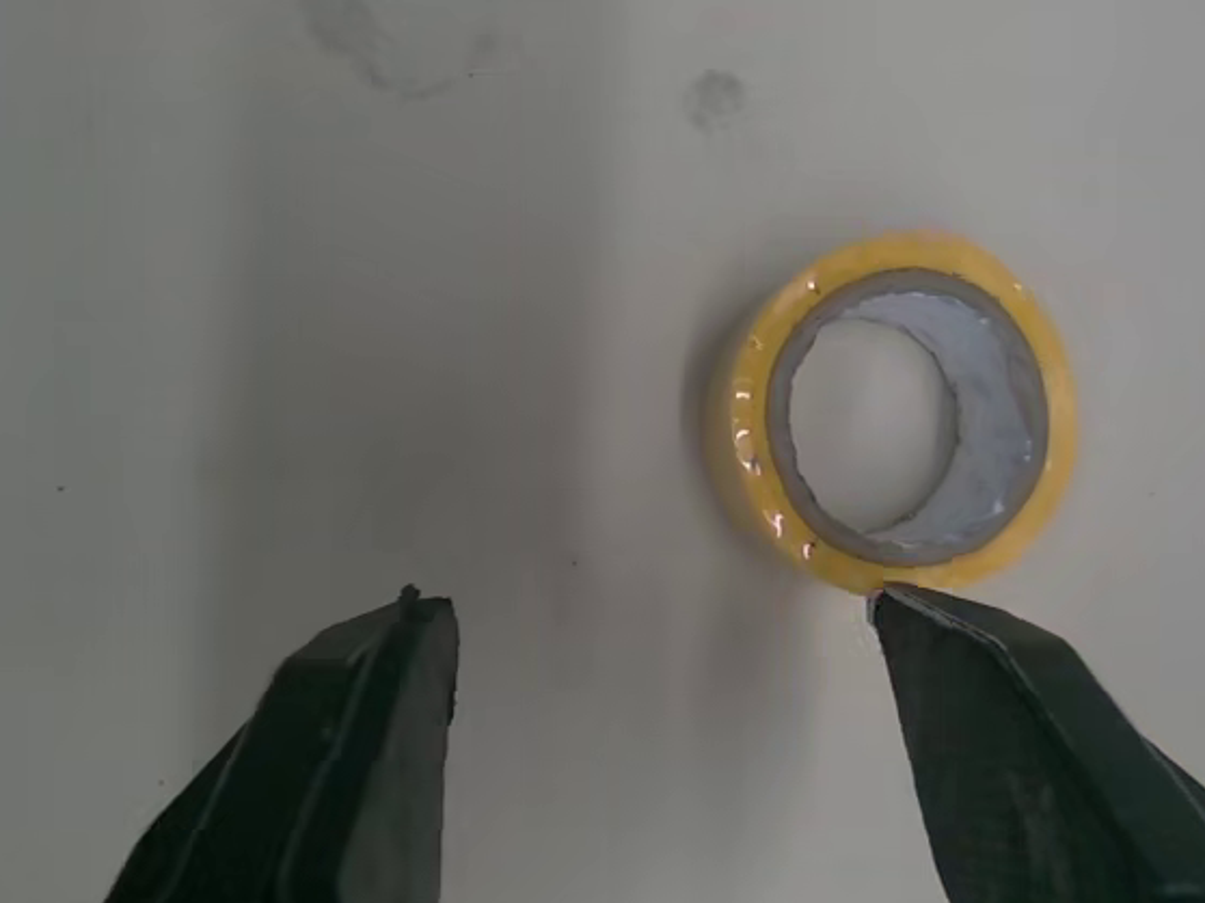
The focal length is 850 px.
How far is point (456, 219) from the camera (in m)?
0.109
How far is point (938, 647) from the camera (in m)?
0.088
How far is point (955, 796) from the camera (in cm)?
8.1
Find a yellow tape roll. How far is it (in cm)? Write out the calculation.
Pixel: (748, 463)
Edge pixels: (790, 558), (1014, 278)
Size in the image = sqrt((1014 - 790)**2 + (558 - 278)**2) = 359 px
Real size ~ 4.4 cm
Depth = focal length * real size / size in the image = 850 * 4.4 / 359 = 10.4 cm
